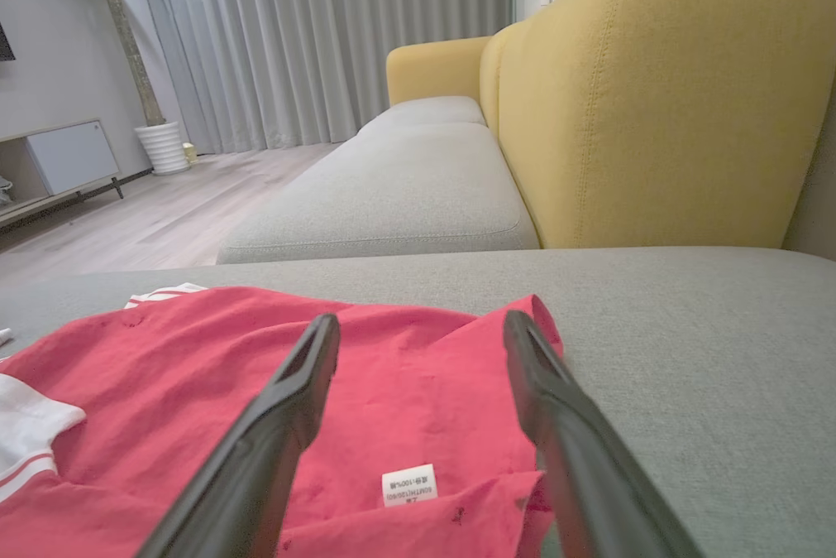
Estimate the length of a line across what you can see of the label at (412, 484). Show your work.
True span ≈ 2.7 cm
Edge pixels: (382, 490), (435, 480)
Apparent span = √((435 - 382)² + (490 - 480)²) = 54 px
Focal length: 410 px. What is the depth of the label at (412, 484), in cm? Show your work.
Distance from the camera = focal length · true span / apparent span = 410 · 2.7 / 54 = 20.5 cm
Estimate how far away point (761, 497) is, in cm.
19.2
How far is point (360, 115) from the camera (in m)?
3.655
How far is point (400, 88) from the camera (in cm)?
270.1
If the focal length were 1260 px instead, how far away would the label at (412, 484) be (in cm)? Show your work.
Distance from the camera = focal length · true span / apparent span = 1260 · 2.7 / 54 = 63.0 cm
